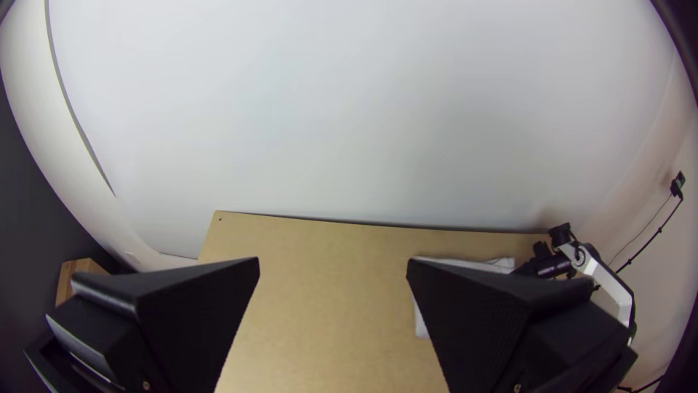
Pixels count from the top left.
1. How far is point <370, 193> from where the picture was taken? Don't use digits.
fifty-eight centimetres
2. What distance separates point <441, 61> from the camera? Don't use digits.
thirty-four centimetres
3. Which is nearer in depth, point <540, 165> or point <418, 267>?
point <418, 267>
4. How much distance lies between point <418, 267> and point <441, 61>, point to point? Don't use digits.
thirty-eight centimetres
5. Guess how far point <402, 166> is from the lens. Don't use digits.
fifty-two centimetres
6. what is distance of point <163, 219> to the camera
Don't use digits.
sixty-eight centimetres
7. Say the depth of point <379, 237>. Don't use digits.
sixty-one centimetres
